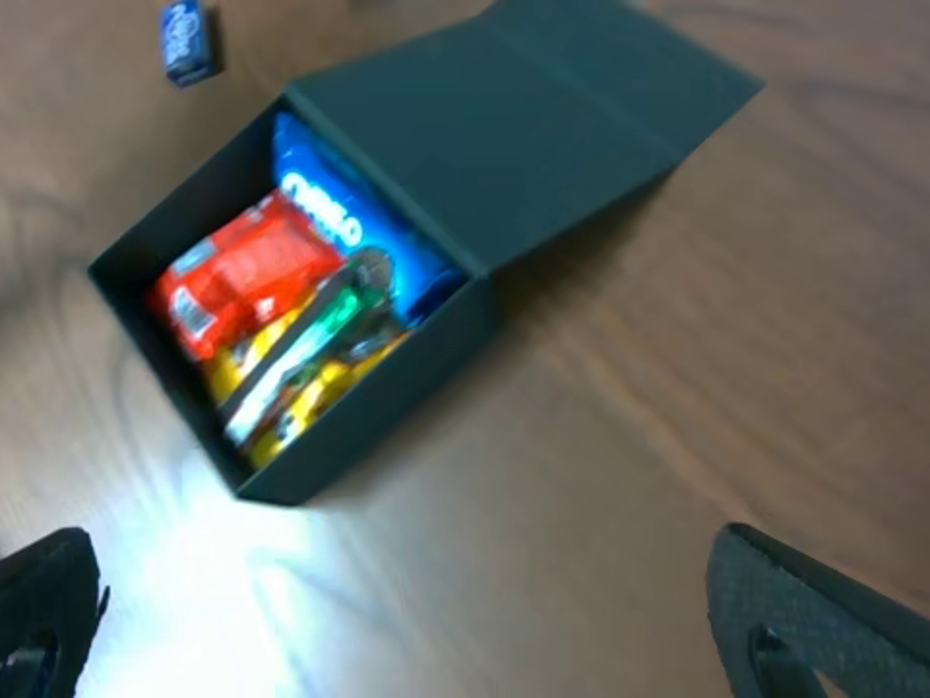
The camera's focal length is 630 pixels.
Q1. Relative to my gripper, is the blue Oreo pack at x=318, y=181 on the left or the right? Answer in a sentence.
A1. With the gripper as reference, the blue Oreo pack at x=318, y=181 sits to the left.

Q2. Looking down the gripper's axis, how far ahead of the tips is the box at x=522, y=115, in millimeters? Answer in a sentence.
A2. Measured along the approach axis, the fingertips are short of the box at x=522, y=115 by 378 mm.

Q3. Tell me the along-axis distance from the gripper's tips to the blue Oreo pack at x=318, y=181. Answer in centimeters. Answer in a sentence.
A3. Projected onto the approach axis, the distance from the fingertips to the blue Oreo pack at x=318, y=181 comes to 33.6 cm.

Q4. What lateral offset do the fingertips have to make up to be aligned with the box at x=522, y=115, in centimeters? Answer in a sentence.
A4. The lateral move that lines the hand up with the box at x=522, y=115 is 8.4 cm to the right.

